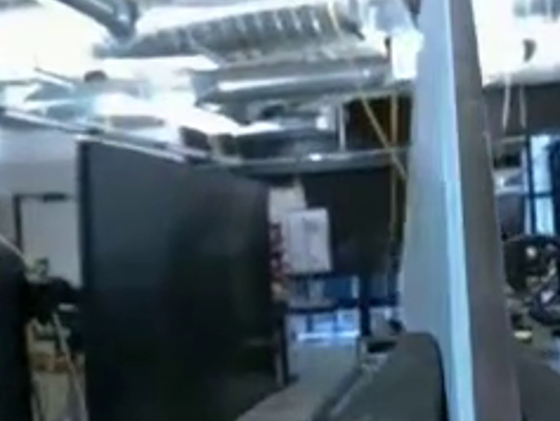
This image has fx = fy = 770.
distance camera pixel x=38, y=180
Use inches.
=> Approx. 204.5 inches
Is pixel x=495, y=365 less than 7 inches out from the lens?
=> Yes
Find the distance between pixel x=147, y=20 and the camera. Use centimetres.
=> Approx. 454.4 centimetres
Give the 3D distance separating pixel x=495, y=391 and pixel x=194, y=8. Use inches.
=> Approx. 182.5 inches
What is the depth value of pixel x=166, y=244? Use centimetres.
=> Approx. 101.6 centimetres
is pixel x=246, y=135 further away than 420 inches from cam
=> No
